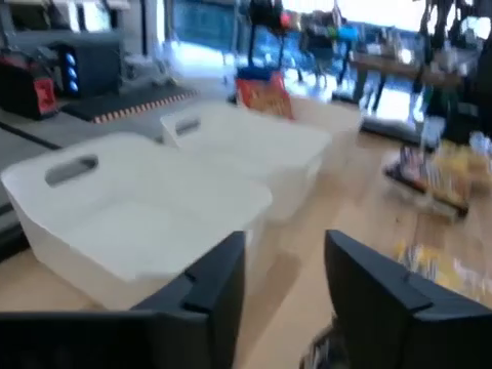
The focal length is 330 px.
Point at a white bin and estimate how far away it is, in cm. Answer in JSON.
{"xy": [123, 223], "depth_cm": 34.4}
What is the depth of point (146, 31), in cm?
399.7
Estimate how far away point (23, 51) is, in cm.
262.5
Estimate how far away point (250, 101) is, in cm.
52.2
